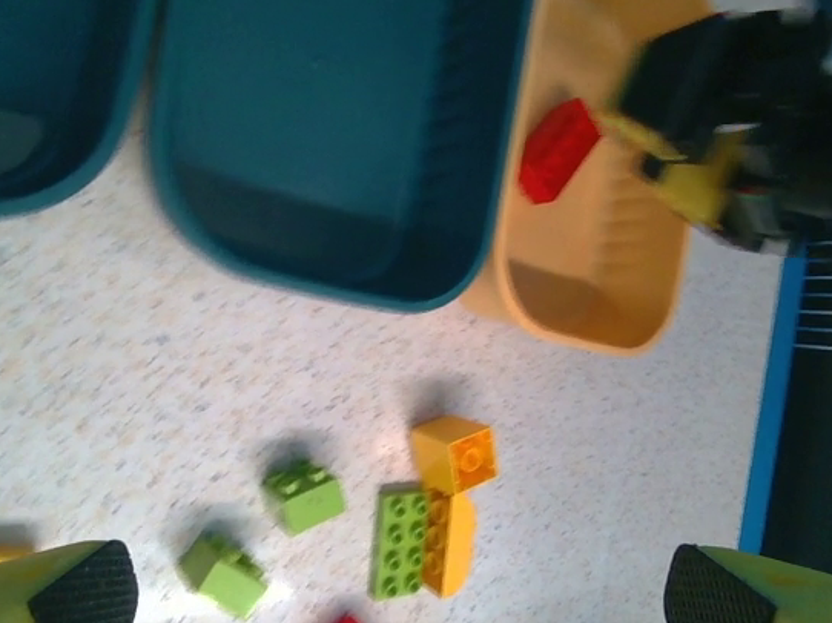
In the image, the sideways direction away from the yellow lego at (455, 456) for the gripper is left.
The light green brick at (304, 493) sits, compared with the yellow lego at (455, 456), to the left in the photo.
